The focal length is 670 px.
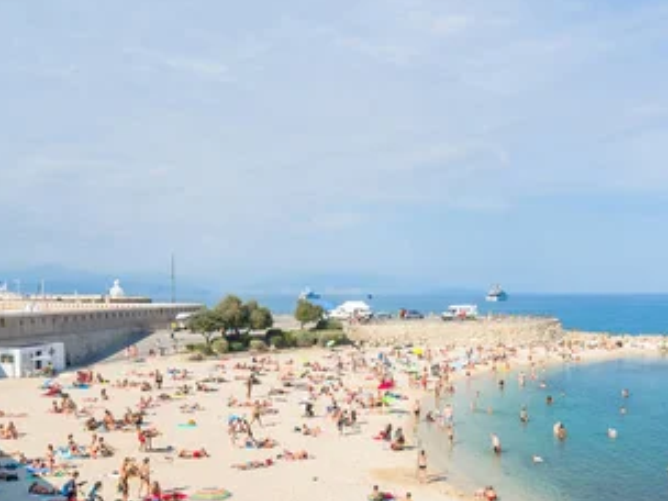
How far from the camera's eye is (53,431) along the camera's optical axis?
94.9 ft

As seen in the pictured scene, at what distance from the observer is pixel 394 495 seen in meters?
20.5

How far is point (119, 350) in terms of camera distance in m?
54.9

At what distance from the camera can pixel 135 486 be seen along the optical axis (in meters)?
21.7

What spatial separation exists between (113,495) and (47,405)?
15168 millimetres

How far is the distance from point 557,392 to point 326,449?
21.8 m

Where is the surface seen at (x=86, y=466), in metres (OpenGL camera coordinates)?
(-8.20, -7.41, -23.80)

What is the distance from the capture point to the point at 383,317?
75101mm

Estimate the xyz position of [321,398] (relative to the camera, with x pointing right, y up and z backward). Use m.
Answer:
(-0.56, -8.34, -37.44)

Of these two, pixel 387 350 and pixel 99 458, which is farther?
pixel 387 350

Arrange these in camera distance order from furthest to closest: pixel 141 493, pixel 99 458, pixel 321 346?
pixel 321 346 → pixel 99 458 → pixel 141 493

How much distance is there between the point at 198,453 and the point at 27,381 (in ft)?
65.1

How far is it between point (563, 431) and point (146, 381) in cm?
2402

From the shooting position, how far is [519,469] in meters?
24.7

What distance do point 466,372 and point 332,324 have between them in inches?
759

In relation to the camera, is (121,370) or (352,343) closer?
(121,370)

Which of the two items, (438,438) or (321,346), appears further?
(321,346)

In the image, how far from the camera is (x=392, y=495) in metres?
20.4

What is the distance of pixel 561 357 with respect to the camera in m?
60.3

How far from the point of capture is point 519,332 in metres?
70.2

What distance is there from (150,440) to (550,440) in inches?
671

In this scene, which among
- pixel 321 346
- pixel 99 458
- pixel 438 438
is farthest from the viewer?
pixel 321 346

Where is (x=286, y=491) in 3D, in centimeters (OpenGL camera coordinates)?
(-142, -759, -2103)
